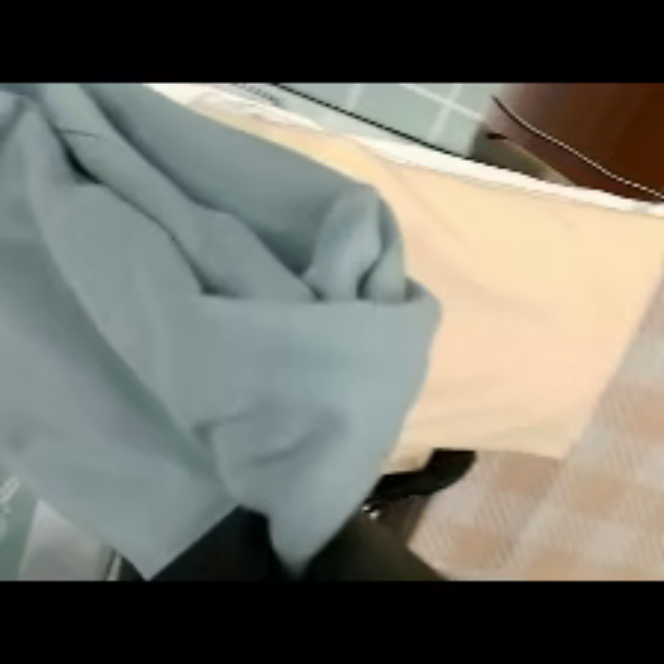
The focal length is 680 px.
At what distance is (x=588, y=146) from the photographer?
19.10 inches

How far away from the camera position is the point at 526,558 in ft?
1.735

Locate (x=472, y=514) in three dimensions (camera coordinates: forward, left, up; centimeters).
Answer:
(50.6, -13.7, -10.8)

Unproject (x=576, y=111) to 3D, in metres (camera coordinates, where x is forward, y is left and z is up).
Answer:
(0.475, -0.200, 0.180)

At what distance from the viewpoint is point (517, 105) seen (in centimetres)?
46.8

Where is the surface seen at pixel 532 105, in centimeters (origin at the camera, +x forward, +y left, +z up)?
(46.8, -16.8, 18.1)

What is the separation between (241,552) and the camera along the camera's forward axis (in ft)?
0.467

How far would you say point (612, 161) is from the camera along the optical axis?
0.491 m

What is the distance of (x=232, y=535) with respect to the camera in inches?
5.98

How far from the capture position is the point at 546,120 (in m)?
0.474

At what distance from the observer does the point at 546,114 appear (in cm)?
47.2

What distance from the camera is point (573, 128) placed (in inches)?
18.86
